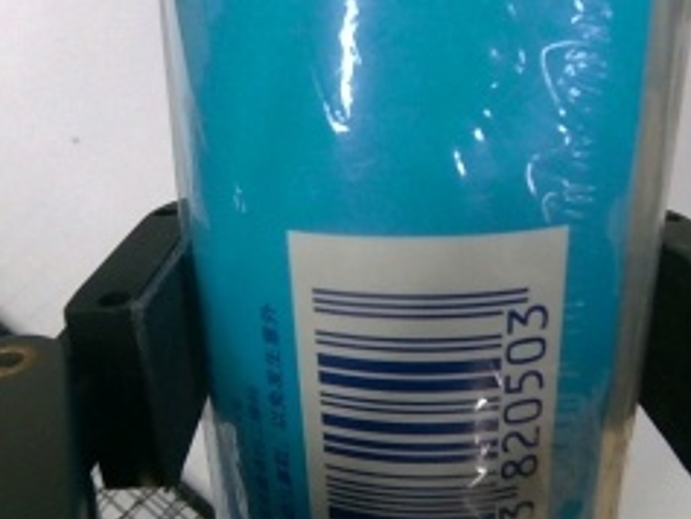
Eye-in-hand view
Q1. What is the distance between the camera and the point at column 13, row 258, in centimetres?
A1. 31

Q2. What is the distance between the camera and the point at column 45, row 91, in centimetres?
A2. 31

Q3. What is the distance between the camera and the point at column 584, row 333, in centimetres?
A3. 7

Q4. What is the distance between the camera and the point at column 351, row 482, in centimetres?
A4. 7

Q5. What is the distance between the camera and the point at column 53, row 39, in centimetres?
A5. 31

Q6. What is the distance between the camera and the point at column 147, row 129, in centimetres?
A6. 30

